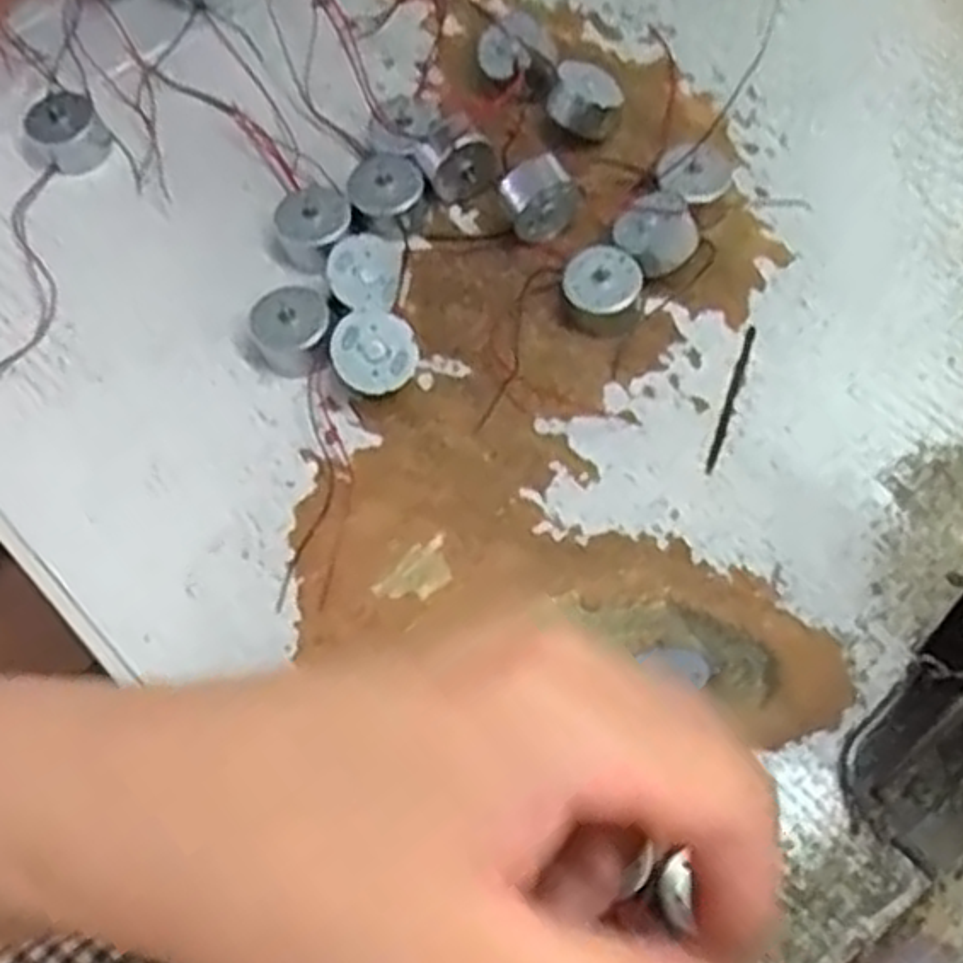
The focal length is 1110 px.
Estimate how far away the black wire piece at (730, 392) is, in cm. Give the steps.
Endpoints: (753, 326), (709, 475)
Real size: about 4.6 cm
Apparent size = sqrt((753 - 709)^2 + (475 - 326)^2) = 155 px
Distance from the camera = focal length * real size / apparent size = 1110 * 4.6 / 155 = 32.9 cm
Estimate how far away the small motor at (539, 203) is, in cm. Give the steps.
Endpoints: (525, 160), (555, 238)
Real size: about 2.6 cm
Apparent size = sqrt((555 - 525)^2 + (238 - 160)^2) = 84 px
Distance from the camera = focal length * real size / apparent size = 1110 * 2.6 / 84 = 34.4 cm
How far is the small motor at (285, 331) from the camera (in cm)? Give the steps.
Endpoints: (290, 284), (290, 378)
Real size: about 2.8 cm
Apparent size = 378 - 284 = 94 px
Distance from the camera = focal length * real size / apparent size = 1110 * 2.8 / 94 = 33.1 cm
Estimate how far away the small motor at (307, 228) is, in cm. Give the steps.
Endpoints: (312, 184), (312, 273)
Real size: about 2.8 cm
Apparent size = 273 - 184 = 89 px
Distance from the camera = focal length * real size / apparent size = 1110 * 2.8 / 89 = 34.9 cm
